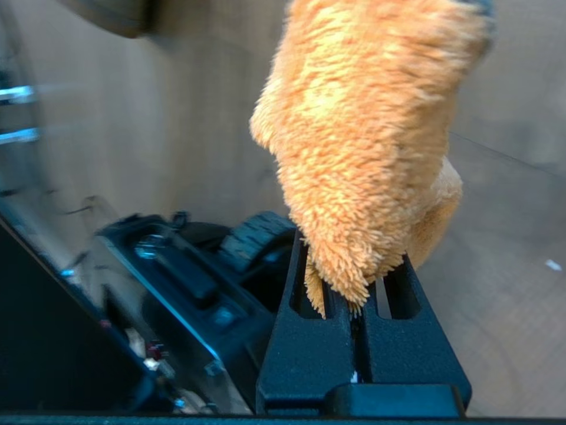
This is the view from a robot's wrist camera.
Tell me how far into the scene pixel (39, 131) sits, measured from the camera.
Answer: 118.9 cm.
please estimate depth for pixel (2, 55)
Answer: 116.2 cm.
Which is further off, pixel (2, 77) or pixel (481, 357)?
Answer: Pixel (2, 77).
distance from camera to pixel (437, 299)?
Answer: 45.3 cm.
